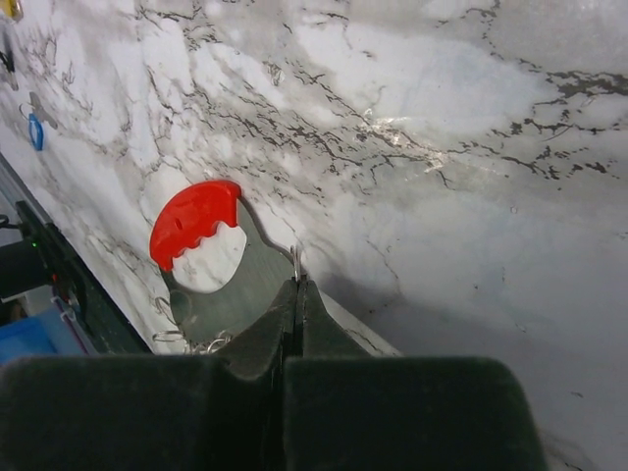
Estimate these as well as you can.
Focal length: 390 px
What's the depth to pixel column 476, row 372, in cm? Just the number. 3.3
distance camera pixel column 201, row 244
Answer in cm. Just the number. 21.2
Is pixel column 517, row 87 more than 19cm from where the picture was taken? no
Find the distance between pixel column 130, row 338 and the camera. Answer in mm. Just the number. 387
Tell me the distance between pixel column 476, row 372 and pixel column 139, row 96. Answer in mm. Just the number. 223
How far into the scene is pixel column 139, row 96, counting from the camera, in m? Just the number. 0.206
